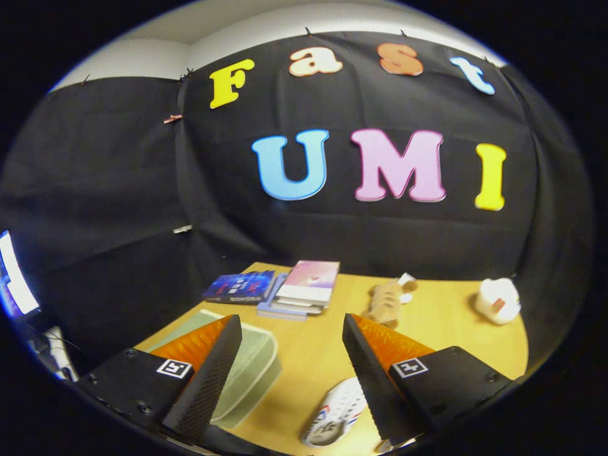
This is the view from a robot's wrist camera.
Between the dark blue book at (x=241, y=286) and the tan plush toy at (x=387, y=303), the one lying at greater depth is the dark blue book.
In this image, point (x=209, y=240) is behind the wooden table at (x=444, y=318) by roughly sixty-nine centimetres.
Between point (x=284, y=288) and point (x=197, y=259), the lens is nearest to point (x=284, y=288).
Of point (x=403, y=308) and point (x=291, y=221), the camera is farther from point (x=291, y=221).
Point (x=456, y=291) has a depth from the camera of sixty centimetres.
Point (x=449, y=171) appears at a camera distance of sixty-five centimetres.
